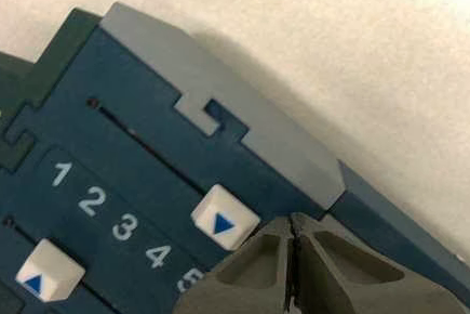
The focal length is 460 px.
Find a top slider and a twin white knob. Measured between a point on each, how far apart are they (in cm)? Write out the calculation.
Top slider: at (225, 217), depth ≈ 14.3 cm
Twin white knob: at (50, 270), depth ≈ 15.3 cm
Gap across the image ≈ 6.3 cm
Depth gap = 15.3 − 14.3 = 1.0 cm
Straight-line distance = √(gap across the image² + depth gap²) = √(6.3² + 1.0²) = 6.4 cm
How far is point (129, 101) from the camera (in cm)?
15.6
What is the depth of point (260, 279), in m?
0.090
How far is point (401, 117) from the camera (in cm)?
23.2
